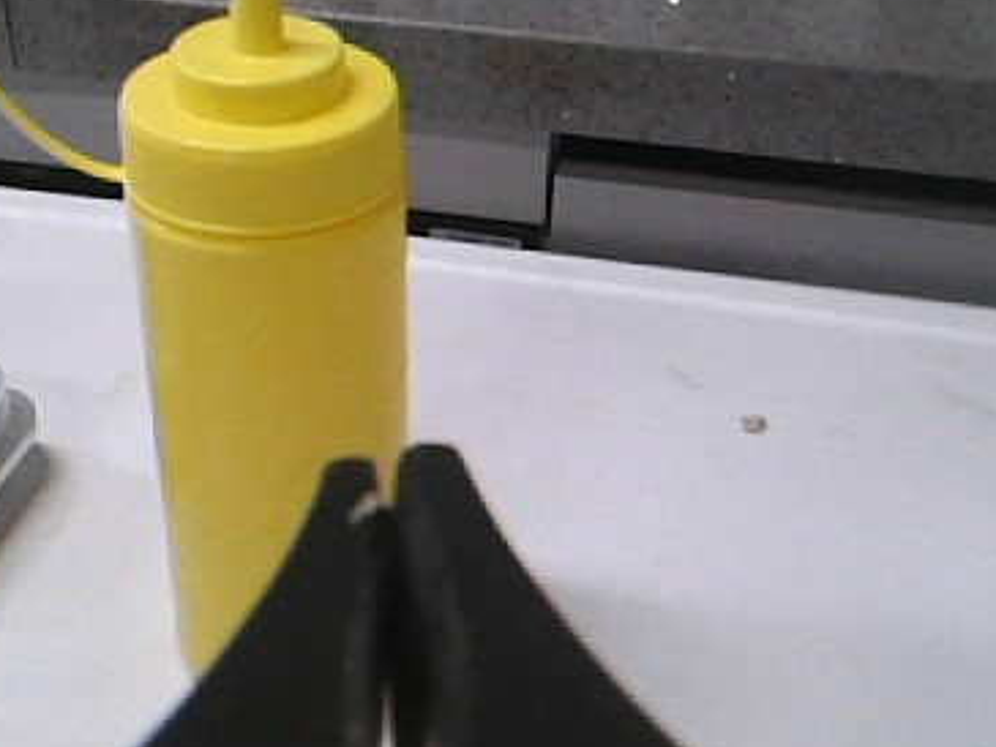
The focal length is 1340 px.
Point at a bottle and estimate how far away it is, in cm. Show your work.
Pixel: (263, 137)
Opposite edges: (142, 297), (403, 271)
Size in the image = √((403 − 142)² + (297 − 271)²) = 262 px
True size ≈ 6.0 cm
Depth = focal length × true size ÷ size in the image = 1340 × 6.0 ÷ 262 = 30.7 cm
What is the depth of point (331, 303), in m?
0.298
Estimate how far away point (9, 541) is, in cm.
39.7
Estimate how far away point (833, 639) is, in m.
0.368
